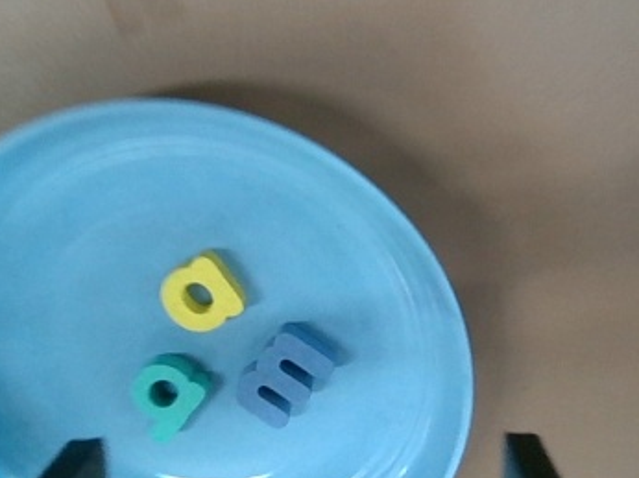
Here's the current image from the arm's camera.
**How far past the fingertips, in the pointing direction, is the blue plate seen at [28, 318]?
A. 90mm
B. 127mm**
A

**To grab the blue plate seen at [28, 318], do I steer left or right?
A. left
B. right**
A

